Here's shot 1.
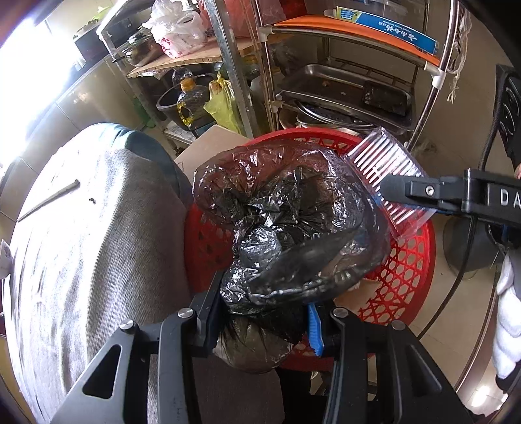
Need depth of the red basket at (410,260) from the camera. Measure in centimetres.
15.9 centimeters.

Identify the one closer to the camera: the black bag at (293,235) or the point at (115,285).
The black bag at (293,235).

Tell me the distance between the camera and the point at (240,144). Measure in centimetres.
39.5 centimeters.

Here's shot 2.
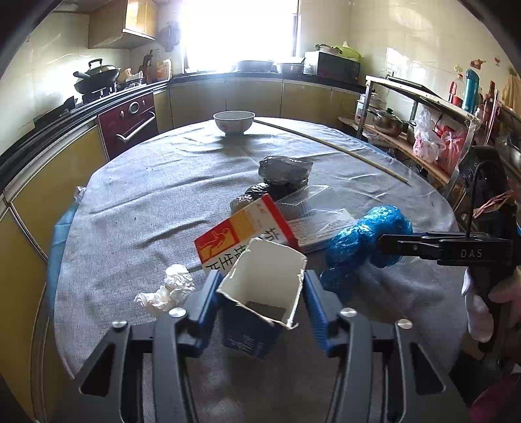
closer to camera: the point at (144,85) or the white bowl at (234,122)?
The white bowl at (234,122).

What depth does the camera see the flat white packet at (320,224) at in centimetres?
24.7 centimeters.

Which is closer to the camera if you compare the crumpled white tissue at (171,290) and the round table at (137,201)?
The crumpled white tissue.

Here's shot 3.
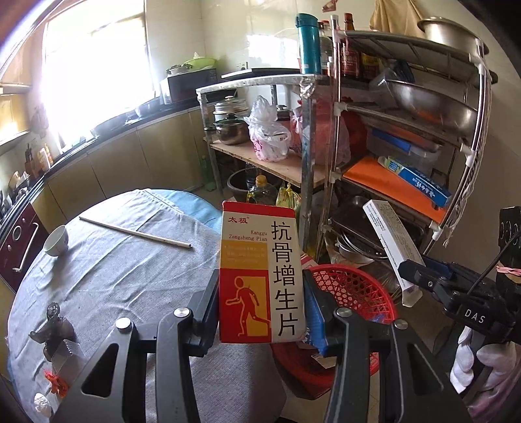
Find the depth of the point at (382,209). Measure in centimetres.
18.5 centimeters.

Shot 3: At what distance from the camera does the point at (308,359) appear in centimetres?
29.4 centimeters.

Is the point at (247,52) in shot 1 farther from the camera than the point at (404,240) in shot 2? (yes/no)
Yes.

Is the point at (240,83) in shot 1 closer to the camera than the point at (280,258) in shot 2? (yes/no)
No.

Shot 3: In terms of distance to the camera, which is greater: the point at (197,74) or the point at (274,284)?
The point at (197,74).

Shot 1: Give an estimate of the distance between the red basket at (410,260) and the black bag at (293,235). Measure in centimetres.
16.2 centimeters.

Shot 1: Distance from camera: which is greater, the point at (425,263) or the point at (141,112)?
The point at (141,112).

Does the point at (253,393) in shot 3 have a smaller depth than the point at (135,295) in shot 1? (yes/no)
No.

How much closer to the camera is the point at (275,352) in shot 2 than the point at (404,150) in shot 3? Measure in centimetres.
29.7 centimeters.

